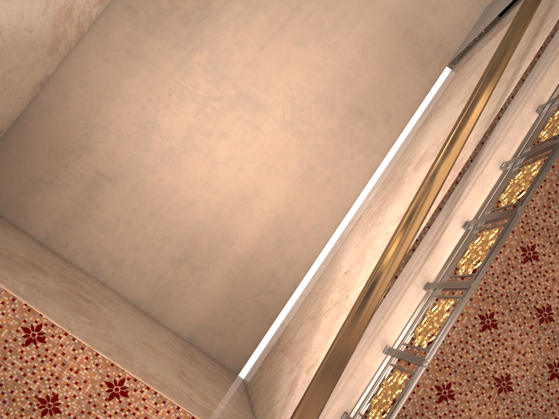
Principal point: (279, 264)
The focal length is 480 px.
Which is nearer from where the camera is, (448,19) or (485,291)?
(485,291)

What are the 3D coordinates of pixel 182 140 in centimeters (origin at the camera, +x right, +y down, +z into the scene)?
(-120, -153, 592)

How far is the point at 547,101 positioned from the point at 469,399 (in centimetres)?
190

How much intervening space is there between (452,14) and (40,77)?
5329 millimetres

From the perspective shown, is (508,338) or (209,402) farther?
(209,402)

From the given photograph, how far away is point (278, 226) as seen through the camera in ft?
19.7

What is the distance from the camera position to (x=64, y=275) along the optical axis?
449cm

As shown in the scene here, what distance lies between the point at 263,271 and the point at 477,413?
3344 mm

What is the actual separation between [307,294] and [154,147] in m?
2.58

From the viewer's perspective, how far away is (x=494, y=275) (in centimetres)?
314

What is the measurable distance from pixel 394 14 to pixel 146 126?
3589mm

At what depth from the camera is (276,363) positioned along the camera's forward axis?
4.64 metres

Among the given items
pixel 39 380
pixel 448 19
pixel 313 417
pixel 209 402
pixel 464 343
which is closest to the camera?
pixel 313 417

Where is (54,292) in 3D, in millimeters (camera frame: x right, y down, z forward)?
(-1656, 202, 3536)

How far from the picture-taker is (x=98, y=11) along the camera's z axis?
5.82 m

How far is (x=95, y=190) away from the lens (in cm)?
575

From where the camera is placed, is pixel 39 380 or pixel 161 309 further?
pixel 161 309

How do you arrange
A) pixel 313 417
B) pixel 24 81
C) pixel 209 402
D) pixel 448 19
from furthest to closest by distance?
pixel 448 19
pixel 24 81
pixel 209 402
pixel 313 417

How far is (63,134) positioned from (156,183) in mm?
1230

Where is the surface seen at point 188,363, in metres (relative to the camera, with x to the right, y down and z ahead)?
(-0.84, 0.91, 4.43)

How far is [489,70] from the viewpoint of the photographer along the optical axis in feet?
10.7

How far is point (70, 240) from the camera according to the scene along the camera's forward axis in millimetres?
5685

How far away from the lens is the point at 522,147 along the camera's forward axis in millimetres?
2857
